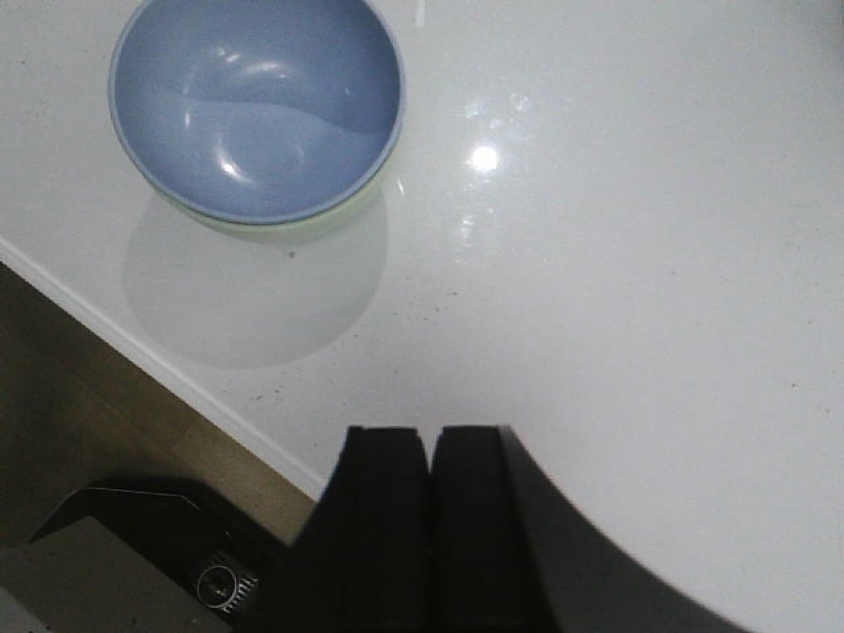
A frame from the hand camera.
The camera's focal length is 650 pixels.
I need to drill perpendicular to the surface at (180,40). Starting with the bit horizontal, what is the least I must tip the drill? 14°
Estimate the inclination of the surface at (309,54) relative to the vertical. 28°
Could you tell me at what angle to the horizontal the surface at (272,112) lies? 13°
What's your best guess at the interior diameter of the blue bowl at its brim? 131 mm
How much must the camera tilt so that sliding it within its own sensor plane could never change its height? 19°
